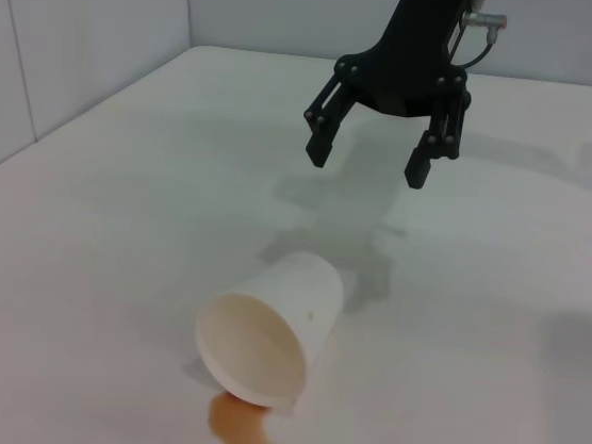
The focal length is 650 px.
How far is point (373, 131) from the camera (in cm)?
71.6
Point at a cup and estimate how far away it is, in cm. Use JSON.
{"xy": [269, 326], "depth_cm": 35.4}
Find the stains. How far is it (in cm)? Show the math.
Location: (237, 422)
Edge pixels: (208, 418), (264, 418)
Size in the image = 264 - 208 = 56 px
Real size ≈ 3.1 cm
Depth = focal length × real size / size in the image = 650 × 3.1 / 56 = 36.0 cm
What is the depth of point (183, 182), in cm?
60.6
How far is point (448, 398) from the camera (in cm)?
37.9
